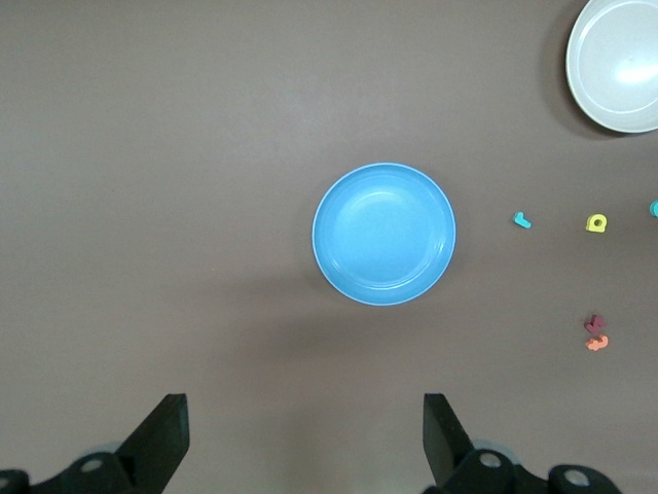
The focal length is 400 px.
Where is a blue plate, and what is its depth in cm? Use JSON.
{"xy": [385, 232], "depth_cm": 56.3}
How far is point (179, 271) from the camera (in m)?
0.574
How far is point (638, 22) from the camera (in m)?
0.518
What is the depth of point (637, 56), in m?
0.527
